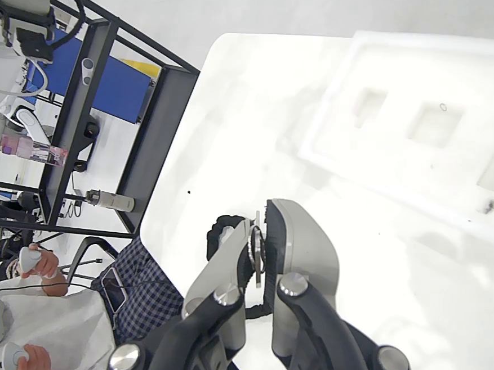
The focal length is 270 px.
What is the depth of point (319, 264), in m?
0.095
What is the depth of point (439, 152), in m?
0.309
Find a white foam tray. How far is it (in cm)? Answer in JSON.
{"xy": [473, 132], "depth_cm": 29.0}
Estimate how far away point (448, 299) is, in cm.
30.8
